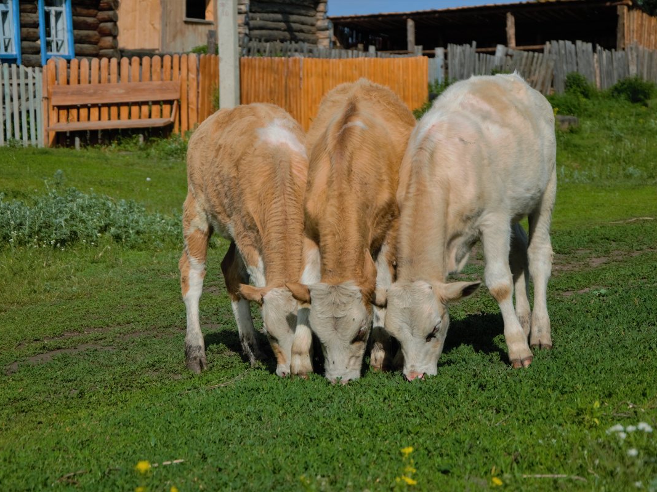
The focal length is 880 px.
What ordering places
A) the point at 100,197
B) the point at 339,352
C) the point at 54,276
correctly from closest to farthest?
the point at 339,352
the point at 54,276
the point at 100,197

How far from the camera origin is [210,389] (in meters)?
7.09

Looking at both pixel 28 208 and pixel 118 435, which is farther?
pixel 28 208

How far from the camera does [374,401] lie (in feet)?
20.3

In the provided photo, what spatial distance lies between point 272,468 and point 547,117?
5.42 metres

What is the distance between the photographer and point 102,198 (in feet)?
47.8

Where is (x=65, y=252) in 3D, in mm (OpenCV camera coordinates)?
(-3887, 96, 12972)

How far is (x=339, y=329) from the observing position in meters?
6.75

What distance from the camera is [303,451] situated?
17.1 feet

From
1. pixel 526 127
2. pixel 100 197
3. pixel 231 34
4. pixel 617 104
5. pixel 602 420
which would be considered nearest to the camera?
pixel 602 420

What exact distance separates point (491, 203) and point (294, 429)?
284 cm

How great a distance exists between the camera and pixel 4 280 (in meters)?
11.6

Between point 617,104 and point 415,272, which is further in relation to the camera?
point 617,104

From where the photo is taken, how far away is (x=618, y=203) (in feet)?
54.8

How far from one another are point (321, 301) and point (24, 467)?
2.46 m

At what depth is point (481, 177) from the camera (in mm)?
7441

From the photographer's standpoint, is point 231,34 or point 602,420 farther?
point 231,34

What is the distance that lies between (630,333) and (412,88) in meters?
16.0

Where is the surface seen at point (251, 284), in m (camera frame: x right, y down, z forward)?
(-0.76, 0.38, 8.67)

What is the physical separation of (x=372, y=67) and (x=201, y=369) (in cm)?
1591

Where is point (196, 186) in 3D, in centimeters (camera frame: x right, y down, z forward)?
(-135, -61, 895)

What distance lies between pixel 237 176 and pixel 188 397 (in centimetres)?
226

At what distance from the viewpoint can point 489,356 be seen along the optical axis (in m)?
7.60
